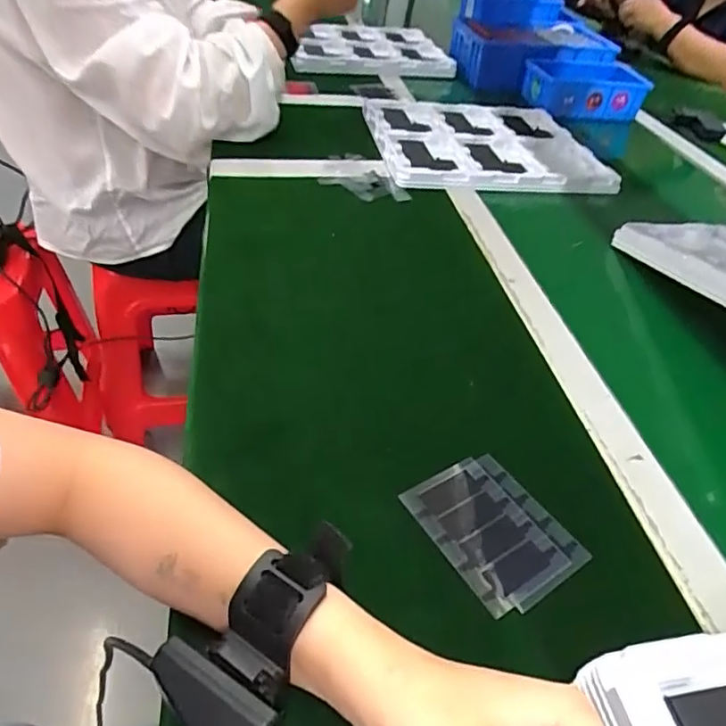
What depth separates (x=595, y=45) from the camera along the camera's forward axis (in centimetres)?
114.3

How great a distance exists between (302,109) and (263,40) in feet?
0.535

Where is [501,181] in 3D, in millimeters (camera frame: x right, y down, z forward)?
(187, -245, 751)

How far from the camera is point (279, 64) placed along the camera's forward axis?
1063 mm

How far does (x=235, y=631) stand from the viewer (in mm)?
252

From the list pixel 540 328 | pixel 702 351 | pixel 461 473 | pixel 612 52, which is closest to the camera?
pixel 461 473

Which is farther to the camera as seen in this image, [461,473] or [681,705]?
[461,473]

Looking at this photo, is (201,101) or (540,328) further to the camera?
(201,101)

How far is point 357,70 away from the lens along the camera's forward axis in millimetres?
1287

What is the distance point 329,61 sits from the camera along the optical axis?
1.354 m

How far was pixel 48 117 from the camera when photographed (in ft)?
2.776

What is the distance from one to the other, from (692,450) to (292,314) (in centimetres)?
48.2

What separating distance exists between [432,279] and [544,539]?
0.375m

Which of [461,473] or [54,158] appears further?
[54,158]

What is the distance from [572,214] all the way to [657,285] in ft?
0.467

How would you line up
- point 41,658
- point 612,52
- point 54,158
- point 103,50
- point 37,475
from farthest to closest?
point 612,52, point 41,658, point 54,158, point 103,50, point 37,475

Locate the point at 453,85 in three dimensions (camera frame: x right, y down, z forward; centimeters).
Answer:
(20.9, -64.1, 128.5)

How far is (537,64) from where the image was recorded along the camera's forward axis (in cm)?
106.5

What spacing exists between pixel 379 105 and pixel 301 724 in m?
0.948

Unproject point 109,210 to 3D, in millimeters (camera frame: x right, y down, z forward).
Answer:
(-414, -250, 908)

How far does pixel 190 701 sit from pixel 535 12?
5.036ft

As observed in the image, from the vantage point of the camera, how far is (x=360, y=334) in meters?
0.719

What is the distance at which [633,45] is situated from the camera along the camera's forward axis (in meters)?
1.532
